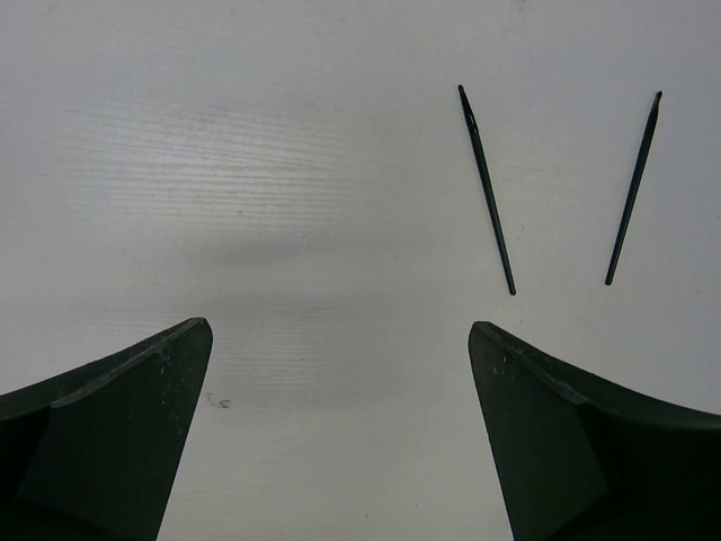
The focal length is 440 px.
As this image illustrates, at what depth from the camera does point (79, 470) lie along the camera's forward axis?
8.1 centimetres

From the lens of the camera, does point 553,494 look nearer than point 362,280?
Yes

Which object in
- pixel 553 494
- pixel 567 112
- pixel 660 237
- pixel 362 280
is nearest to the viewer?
pixel 553 494

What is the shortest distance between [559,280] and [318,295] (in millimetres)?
195

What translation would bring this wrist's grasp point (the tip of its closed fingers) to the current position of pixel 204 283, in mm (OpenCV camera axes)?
(-92, -13, 135)

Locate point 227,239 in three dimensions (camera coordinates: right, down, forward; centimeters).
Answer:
(-8.3, -2.5, 28.5)

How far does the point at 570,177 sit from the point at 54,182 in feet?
1.17

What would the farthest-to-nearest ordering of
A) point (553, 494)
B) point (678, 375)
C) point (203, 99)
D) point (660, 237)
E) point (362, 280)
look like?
point (678, 375), point (660, 237), point (362, 280), point (203, 99), point (553, 494)

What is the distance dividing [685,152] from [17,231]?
0.50m

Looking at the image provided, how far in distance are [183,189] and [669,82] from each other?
1.268 ft

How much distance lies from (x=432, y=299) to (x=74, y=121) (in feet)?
0.84

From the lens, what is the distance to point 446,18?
0.30m

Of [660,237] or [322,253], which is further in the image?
[660,237]

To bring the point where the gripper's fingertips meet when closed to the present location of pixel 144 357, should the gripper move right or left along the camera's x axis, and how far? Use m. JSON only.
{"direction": "left", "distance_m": 0.045}

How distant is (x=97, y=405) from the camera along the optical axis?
86mm

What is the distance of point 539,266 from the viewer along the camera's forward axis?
1.132 ft

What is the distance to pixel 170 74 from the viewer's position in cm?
26.4

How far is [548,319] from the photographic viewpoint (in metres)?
0.35

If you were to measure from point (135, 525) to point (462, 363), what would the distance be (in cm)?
27.2

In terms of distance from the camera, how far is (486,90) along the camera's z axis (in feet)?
1.04

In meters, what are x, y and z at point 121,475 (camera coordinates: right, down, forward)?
(-0.051, 0.043, 0.095)

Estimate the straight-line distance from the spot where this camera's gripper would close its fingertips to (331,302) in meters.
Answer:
0.16

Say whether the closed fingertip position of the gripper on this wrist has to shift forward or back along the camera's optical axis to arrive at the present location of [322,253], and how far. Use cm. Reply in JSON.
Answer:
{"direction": "forward", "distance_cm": 15.2}

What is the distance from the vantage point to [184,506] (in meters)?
0.30

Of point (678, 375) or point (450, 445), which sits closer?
point (450, 445)

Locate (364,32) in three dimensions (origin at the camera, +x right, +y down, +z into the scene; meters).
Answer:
(0.006, -0.163, 0.290)

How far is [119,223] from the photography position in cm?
26.8
